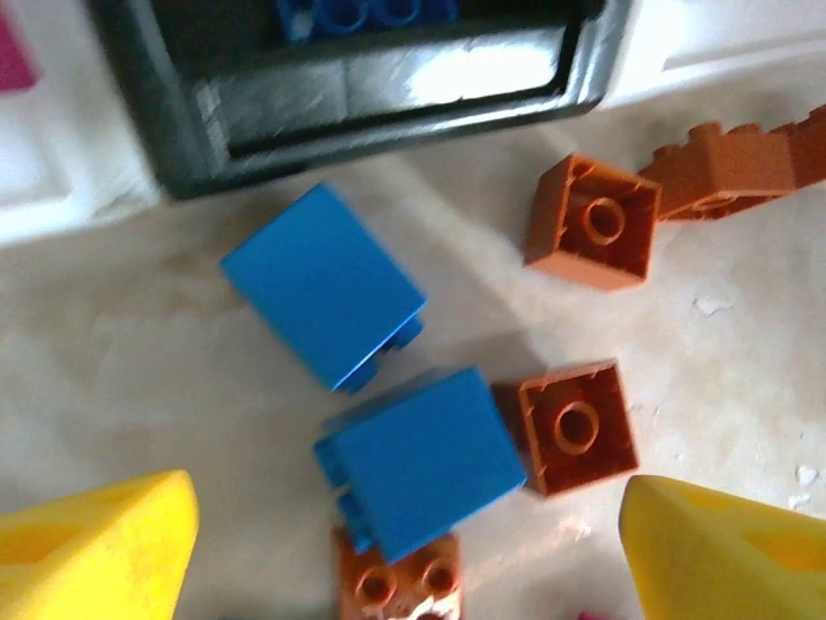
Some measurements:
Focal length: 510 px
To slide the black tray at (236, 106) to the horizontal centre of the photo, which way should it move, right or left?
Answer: Right.
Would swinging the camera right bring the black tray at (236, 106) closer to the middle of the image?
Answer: No.
